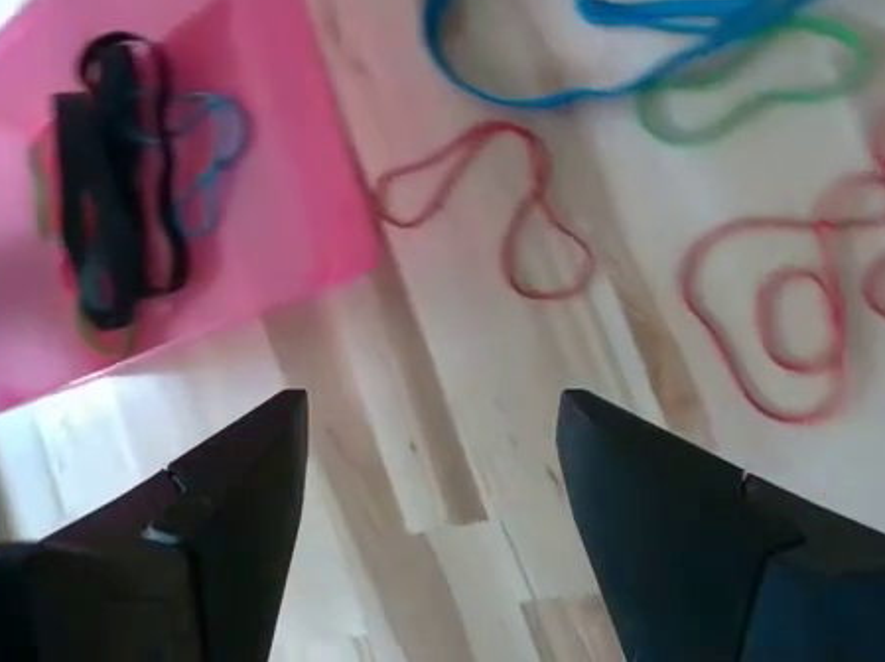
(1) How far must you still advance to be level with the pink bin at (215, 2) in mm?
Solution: 274 mm
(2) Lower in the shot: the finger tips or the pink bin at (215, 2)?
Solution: The finger tips
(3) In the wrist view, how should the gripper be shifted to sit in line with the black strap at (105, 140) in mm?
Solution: 170 mm to the left, 25 mm up
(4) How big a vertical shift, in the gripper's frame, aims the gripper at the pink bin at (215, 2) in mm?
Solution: 95 mm up
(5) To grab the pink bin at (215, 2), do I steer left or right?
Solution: Left
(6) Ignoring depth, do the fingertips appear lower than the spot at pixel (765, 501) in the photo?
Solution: No
